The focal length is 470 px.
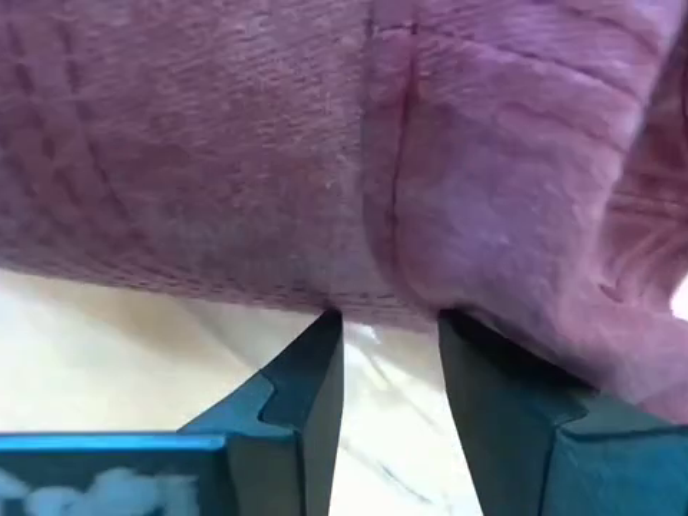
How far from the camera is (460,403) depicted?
3.64 inches

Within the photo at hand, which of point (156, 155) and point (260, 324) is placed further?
point (260, 324)

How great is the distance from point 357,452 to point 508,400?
0.078m

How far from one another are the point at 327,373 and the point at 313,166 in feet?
0.126

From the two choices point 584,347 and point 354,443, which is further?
point 354,443

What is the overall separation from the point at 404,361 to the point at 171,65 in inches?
3.65

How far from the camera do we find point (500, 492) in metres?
0.075

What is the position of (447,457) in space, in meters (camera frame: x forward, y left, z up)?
(0.141, -0.032, -0.061)

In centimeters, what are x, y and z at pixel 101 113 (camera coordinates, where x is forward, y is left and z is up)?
(8.4, 4.3, 2.6)

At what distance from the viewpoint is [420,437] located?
138 mm

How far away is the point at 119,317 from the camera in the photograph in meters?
0.118

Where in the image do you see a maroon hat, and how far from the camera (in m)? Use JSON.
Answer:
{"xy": [331, 144], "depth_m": 0.086}

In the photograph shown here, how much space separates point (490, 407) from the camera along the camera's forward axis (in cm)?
7.8

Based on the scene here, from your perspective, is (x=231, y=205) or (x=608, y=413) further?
(x=231, y=205)

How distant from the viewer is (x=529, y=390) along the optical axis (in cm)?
6.8

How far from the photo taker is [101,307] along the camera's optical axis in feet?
0.384

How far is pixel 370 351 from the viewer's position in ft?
0.424

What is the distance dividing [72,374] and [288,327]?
0.184 ft
